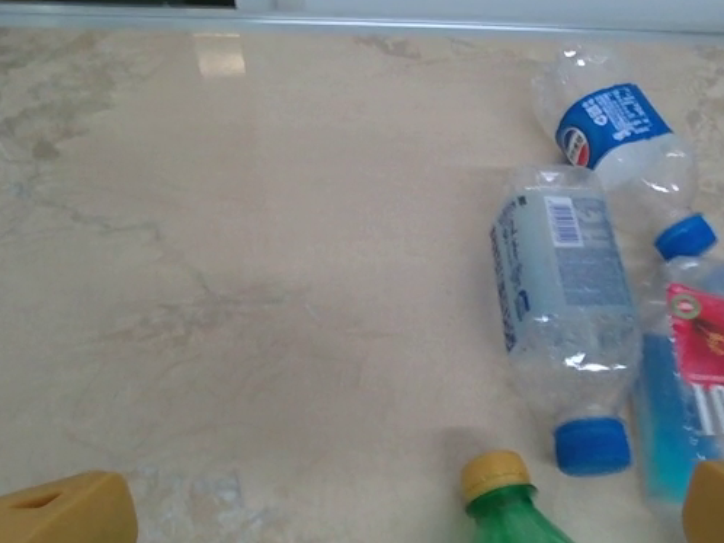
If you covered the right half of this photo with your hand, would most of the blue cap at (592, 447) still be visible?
No
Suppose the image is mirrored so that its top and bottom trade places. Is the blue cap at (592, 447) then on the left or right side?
Right
